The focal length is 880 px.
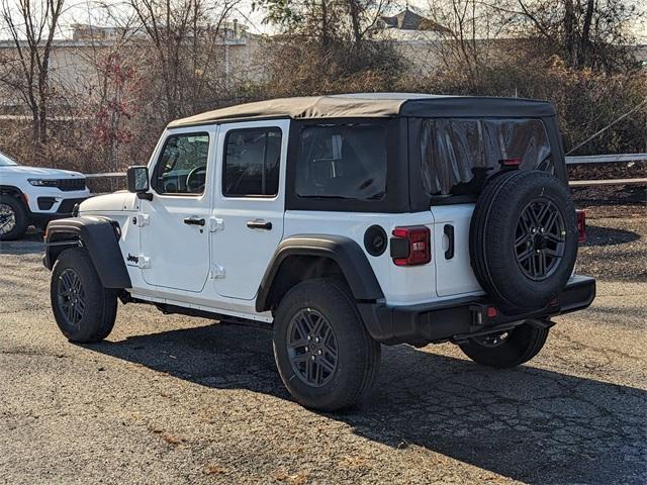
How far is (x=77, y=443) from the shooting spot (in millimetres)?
4984

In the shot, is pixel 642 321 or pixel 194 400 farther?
pixel 642 321

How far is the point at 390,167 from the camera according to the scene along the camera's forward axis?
16.7ft

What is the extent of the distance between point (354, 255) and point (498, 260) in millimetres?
830

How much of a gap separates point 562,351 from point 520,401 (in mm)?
1410

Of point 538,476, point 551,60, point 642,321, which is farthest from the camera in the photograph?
point 551,60

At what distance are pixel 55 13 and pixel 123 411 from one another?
675 inches

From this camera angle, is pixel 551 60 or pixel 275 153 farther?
pixel 551 60

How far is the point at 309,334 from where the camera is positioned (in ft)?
17.9

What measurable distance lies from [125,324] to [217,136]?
269cm

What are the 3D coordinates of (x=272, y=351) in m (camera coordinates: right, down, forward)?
(-0.41, 0.88, 7.12)

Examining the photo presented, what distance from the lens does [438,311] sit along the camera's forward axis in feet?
16.4

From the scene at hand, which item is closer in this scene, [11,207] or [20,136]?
[11,207]

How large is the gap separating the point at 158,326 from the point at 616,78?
12172 millimetres

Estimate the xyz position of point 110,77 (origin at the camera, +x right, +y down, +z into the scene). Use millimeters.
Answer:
(-4870, -3783, 20125)

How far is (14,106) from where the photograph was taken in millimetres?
20219

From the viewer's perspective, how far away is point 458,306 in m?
5.10

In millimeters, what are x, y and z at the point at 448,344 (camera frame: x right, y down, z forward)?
(1033, 841, 7277)

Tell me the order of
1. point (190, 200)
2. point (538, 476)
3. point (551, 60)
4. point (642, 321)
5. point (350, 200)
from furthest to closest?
point (551, 60), point (642, 321), point (190, 200), point (350, 200), point (538, 476)

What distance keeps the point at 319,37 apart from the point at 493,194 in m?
16.1

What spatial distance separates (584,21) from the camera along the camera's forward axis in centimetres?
2005

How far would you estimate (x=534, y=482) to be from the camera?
432 centimetres

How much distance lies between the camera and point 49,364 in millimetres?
6793
